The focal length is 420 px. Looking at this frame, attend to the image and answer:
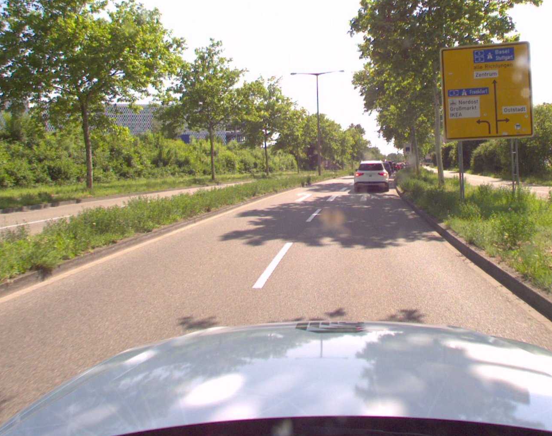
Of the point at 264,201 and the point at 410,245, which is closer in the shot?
the point at 410,245

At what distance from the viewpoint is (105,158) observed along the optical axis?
151ft

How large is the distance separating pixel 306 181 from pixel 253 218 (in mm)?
17629

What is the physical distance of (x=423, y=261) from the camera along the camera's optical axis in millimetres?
6574

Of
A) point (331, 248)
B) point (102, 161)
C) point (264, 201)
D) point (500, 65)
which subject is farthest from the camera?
point (102, 161)

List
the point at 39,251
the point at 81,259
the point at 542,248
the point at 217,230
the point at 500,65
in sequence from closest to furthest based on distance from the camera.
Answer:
the point at 542,248
the point at 39,251
the point at 81,259
the point at 217,230
the point at 500,65

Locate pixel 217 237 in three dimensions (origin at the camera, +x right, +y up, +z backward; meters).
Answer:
(-1.20, -0.39, -9.36)

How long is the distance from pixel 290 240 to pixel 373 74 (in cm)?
1776

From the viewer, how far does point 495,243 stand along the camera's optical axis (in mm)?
6562

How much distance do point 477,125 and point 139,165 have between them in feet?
138

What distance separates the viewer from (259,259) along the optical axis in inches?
275

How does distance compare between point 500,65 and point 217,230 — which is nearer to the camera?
point 217,230

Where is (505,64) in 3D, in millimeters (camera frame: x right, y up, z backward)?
(7203, 4696, -11902)

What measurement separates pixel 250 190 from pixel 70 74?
13286 millimetres

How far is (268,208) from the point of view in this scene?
15.0m

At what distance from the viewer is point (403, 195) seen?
56.1 feet

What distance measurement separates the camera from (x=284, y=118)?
4946 cm

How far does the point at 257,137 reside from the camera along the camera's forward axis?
167 ft

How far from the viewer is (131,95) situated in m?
26.7

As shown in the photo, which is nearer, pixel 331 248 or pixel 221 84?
pixel 331 248

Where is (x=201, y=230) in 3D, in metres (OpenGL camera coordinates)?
(-1.71, -0.26, -10.39)

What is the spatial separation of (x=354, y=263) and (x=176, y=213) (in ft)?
19.8

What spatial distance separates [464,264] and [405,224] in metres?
4.19
